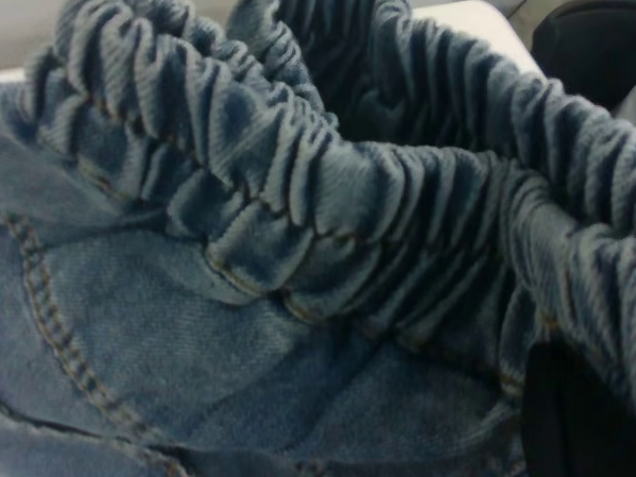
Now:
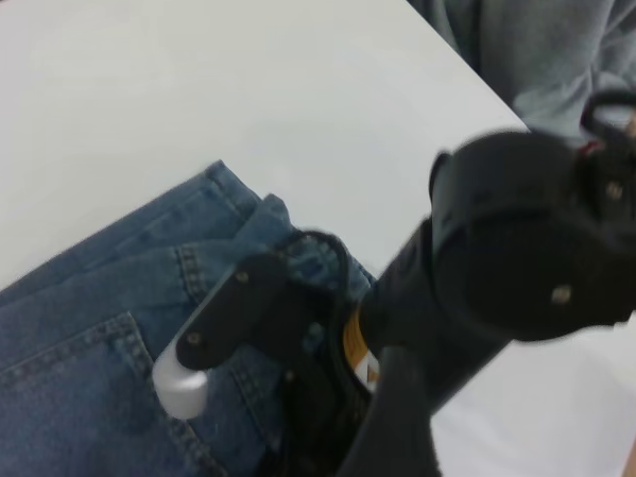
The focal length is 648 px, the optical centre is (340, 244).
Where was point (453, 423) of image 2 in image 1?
out of view
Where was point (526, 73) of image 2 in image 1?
out of view
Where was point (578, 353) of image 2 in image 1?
out of view
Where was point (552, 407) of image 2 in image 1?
out of view
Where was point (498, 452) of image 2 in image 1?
out of view
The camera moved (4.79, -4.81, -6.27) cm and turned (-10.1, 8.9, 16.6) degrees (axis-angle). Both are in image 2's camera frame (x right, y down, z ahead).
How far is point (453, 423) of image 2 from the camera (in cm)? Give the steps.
In image 1: out of view, so can't triangulate
Depth: about 43.1 cm
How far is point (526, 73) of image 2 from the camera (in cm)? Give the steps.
In image 1: out of view, so can't triangulate
Depth: about 70.9 cm
